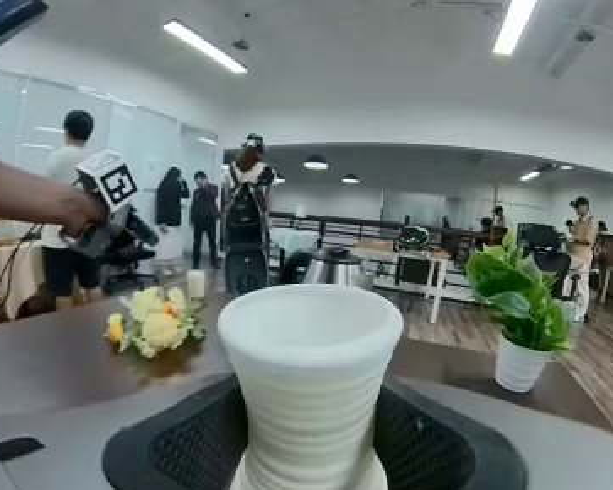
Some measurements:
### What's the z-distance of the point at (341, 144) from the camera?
3.658 m.

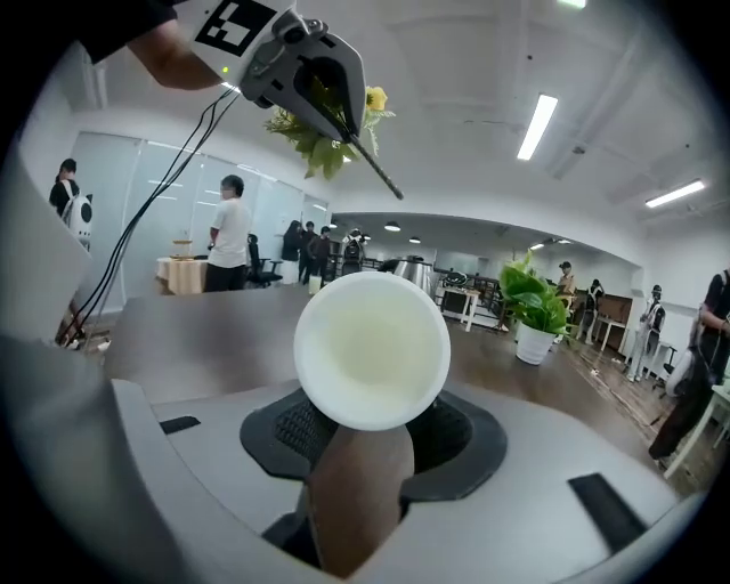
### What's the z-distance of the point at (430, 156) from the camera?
2.922 m.

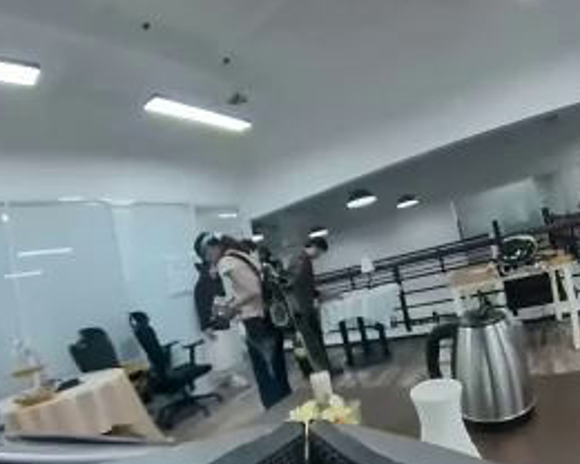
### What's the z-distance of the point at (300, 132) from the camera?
4.394 m.

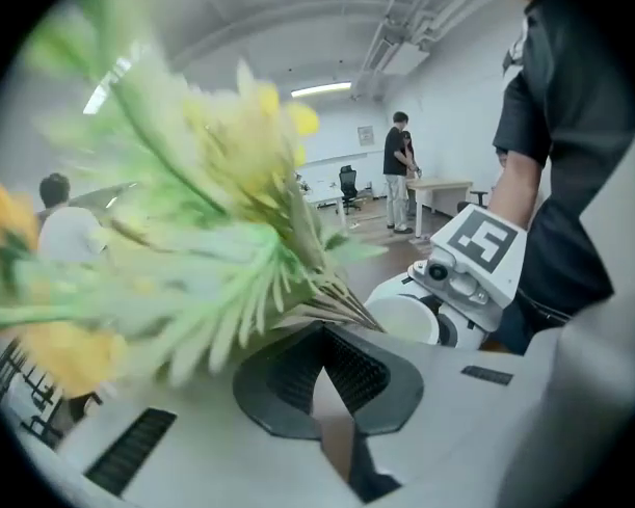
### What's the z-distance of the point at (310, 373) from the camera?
0.087 m.

